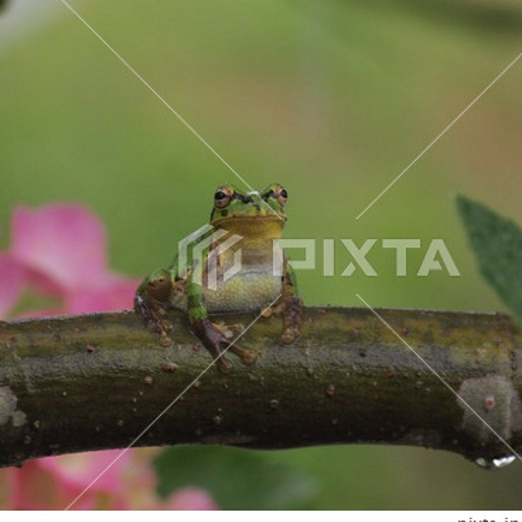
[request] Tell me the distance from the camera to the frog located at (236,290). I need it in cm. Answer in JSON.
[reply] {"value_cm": 21.3}
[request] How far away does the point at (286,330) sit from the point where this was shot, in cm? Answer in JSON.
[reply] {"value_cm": 16.9}
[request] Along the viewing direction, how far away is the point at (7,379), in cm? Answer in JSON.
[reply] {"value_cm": 16.4}
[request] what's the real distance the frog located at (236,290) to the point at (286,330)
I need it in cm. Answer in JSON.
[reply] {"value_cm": 4.5}
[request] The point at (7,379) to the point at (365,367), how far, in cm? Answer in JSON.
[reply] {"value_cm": 3.5}
